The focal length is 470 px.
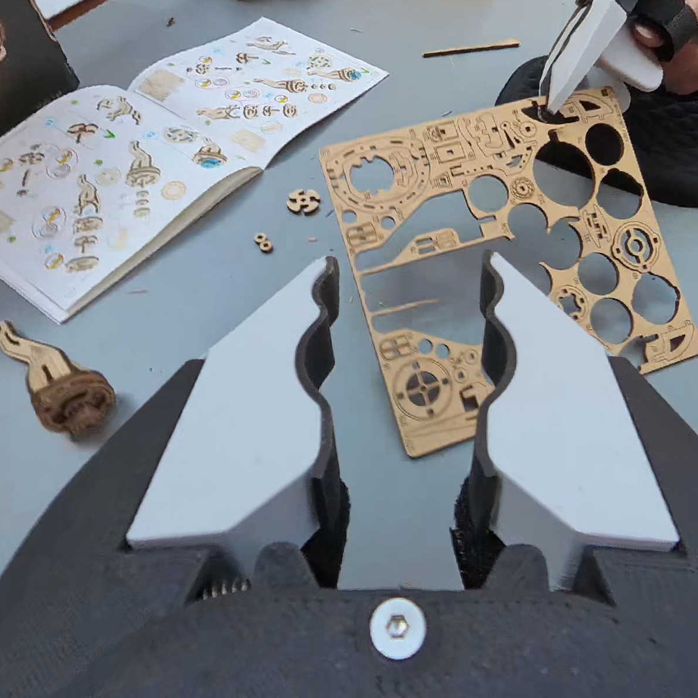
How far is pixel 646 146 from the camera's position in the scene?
299 mm

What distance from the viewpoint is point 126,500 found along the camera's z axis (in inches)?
2.96

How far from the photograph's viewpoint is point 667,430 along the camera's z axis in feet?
0.238

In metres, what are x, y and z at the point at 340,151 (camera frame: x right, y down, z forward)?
(-0.003, -0.104, 0.238)

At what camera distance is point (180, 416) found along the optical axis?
0.286ft

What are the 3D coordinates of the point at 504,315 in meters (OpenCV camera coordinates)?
(0.035, -0.008, 0.100)

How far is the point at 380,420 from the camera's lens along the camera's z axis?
0.240m

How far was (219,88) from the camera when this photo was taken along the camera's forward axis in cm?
35.8

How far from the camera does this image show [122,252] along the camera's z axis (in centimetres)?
28.8

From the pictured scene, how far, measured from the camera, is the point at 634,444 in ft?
0.233

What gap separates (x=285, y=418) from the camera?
3.31 inches

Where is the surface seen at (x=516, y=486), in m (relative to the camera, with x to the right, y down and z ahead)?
(0.025, 0.020, 0.068)
